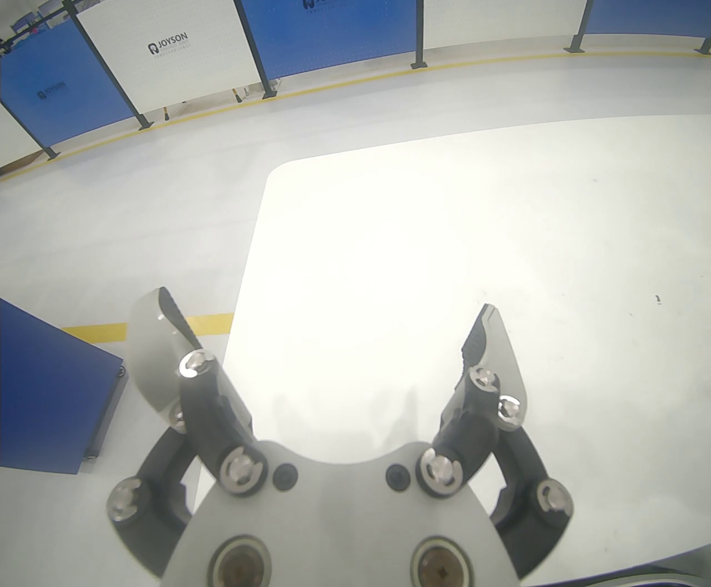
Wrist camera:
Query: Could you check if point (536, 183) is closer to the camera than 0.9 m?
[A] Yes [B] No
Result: [A]
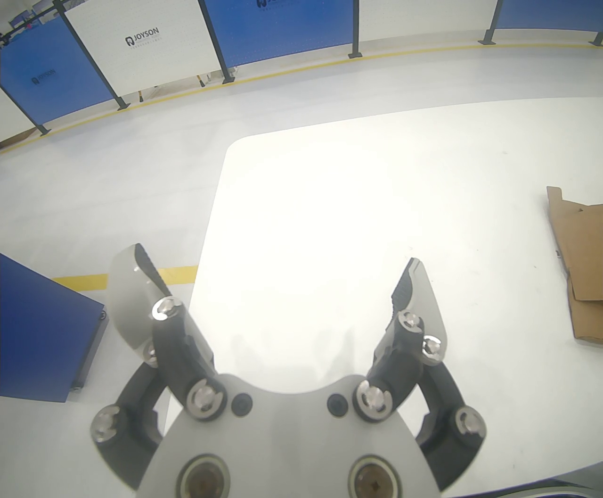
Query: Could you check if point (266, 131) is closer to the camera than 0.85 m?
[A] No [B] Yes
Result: [A]
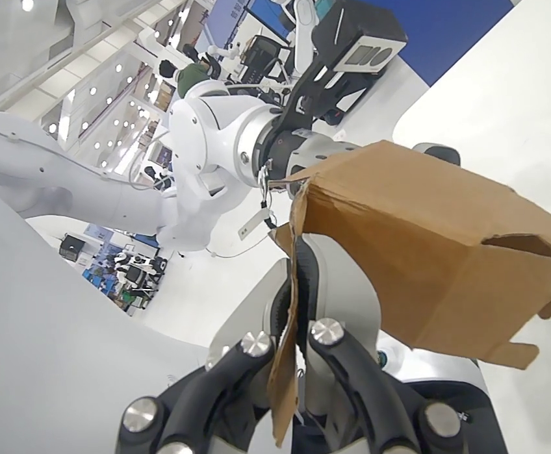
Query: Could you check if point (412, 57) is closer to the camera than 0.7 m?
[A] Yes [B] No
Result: [B]
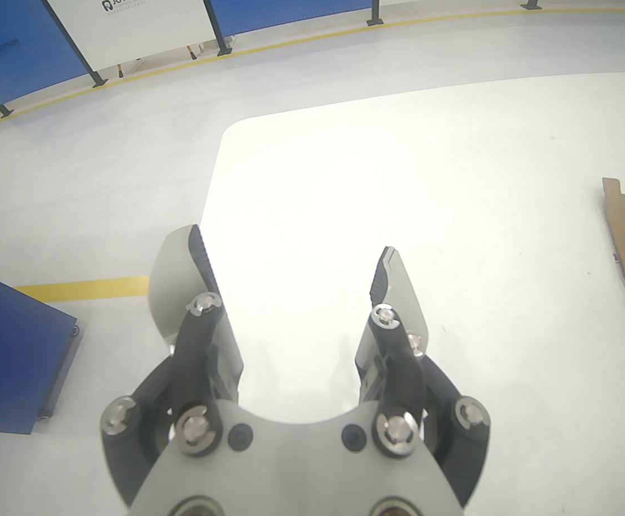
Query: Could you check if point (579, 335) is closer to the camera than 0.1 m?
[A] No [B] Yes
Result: [A]
